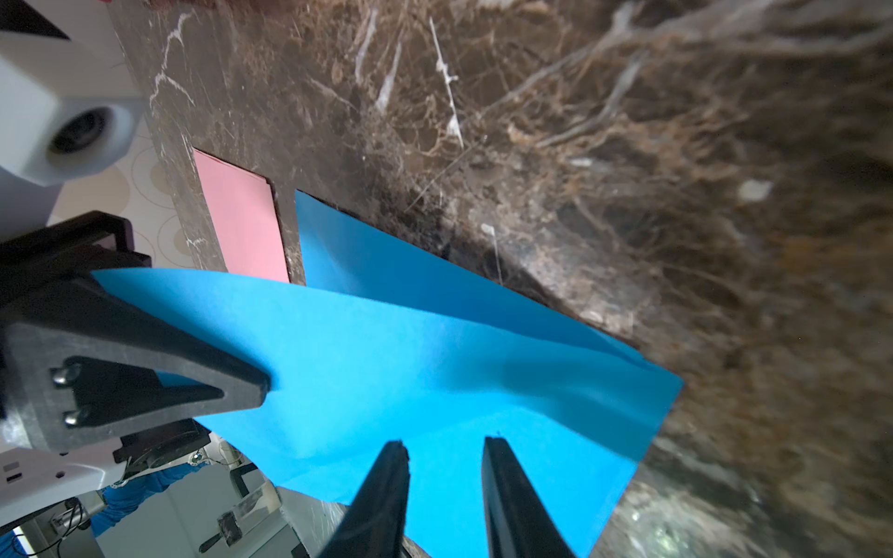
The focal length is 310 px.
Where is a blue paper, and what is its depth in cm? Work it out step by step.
Position in the image: (420, 357)
Edge pixels: (140, 269), (621, 494)
Apparent span = √((621 - 140)² + (494 - 269)²) = 531 px
True span ≈ 16.8 cm
Depth = focal length × true span / apparent span = 310 × 16.8 / 531 = 9.8 cm
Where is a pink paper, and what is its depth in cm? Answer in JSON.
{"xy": [237, 190], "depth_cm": 25.9}
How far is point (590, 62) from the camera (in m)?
0.07
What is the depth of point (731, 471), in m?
0.07
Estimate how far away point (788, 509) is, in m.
0.07
